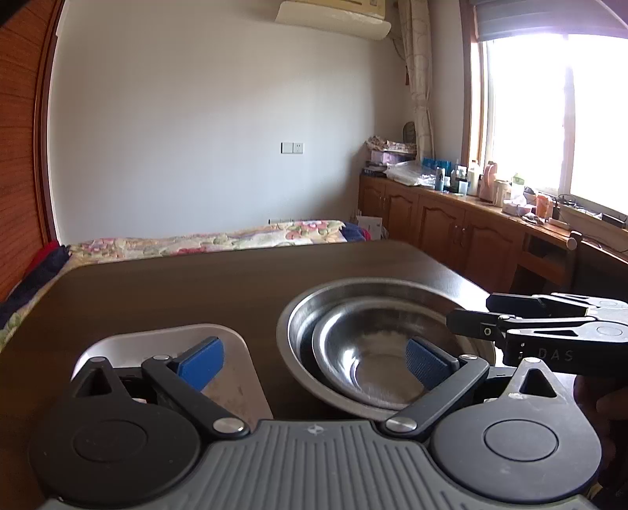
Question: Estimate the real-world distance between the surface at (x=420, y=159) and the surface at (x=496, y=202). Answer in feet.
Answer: About 2.6 ft.

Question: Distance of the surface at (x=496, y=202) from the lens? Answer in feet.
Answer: About 4.3 ft.

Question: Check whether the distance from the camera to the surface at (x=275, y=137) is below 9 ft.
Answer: Yes.

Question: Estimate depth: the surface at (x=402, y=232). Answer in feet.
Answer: About 6.1 ft.

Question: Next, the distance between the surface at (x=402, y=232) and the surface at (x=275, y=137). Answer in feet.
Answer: About 3.7 ft.

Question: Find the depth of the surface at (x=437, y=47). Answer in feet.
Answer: About 5.1 ft.

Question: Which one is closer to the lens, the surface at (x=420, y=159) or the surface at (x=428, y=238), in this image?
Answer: The surface at (x=428, y=238).

